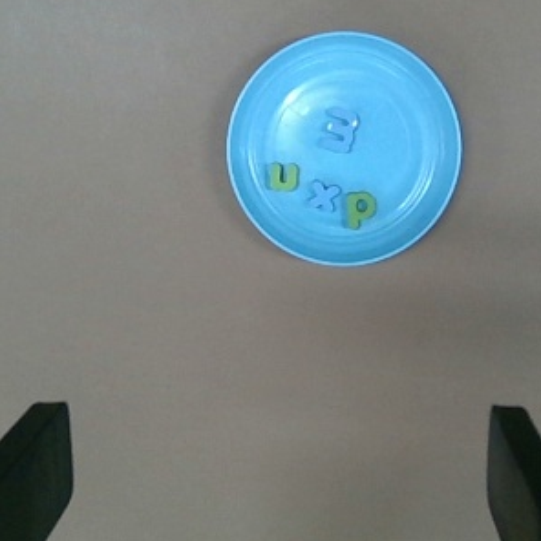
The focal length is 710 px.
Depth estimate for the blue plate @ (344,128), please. About 0.624 m from the camera.
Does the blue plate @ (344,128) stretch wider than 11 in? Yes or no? No
